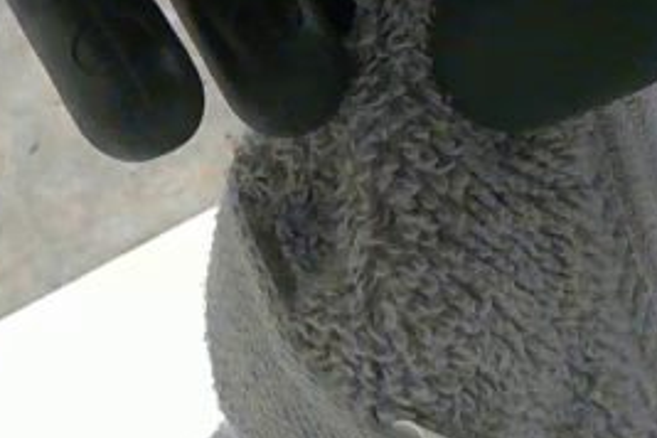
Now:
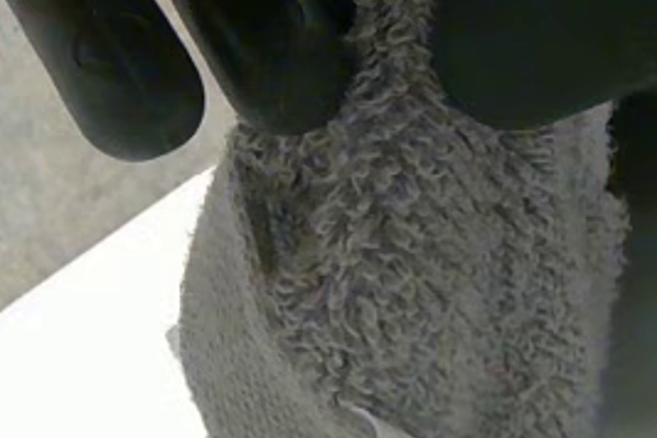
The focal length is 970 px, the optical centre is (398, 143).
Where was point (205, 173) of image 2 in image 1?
[101, 272]
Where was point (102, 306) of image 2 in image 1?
out of view
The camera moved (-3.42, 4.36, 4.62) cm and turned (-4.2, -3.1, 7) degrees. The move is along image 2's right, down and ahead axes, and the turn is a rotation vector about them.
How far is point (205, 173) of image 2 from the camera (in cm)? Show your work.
In image 1: (101, 272)
Lens distortion: small
With the camera's turn undone = (101, 272) rotated by (4.2, 3.1, -7) degrees = (173, 230)
Parallax in y = 230 - 173 = 57 px
Pixels from centre = 230 - 143 = 87 px
Depth = (focal length * move down - pixels from centre * move ahead) / parallax = (970 * 4.36 - 87 * 4.62) / 57 = (4229.2 - 401.94) / 57 = 3827.26 / 57 = 67.1 cm
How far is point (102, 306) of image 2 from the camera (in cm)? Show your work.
In image 1: out of view, so can't triangulate
Depth by eye ~ 55.3 cm
